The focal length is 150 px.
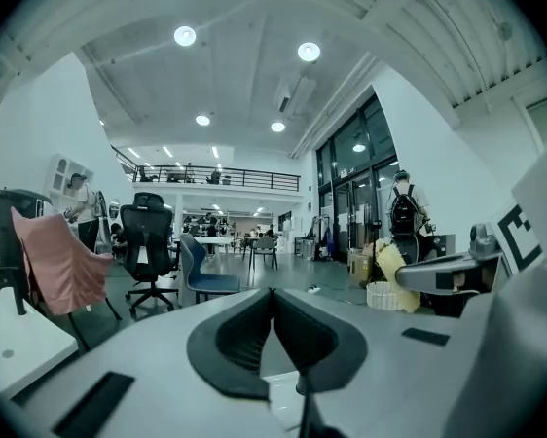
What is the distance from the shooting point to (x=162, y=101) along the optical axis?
290.3 cm

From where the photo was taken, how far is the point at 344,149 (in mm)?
3796

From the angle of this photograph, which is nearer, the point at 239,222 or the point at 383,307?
the point at 383,307

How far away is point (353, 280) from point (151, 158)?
22.982 ft

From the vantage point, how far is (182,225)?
4.376 m

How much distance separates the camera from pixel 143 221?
3.440 feet

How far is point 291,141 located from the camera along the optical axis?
17.084ft

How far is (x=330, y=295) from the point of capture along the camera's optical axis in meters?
1.820

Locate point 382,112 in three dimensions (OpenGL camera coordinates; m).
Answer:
(2.464, 2.378, -2.414)

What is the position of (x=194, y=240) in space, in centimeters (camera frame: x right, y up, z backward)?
(-68.6, -19.1, -116.7)

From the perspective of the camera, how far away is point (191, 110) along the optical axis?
3.489m

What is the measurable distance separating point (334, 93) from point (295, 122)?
1643mm

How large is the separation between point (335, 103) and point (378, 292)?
425.3 cm

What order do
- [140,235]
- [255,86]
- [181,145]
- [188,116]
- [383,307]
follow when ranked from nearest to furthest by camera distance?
[383,307], [140,235], [255,86], [188,116], [181,145]

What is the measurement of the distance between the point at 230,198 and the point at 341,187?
144.18 inches

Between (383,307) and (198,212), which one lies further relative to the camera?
(198,212)

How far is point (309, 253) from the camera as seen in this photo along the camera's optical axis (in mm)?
4129

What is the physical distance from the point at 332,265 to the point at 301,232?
6.359 ft

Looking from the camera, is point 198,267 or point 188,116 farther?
point 188,116

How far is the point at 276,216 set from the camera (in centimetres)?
562.0

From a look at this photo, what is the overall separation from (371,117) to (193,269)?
14.634ft

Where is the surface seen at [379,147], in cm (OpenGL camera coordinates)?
(234.6, 158.1, -267.4)

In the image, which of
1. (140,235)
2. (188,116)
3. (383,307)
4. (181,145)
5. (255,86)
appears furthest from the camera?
(181,145)
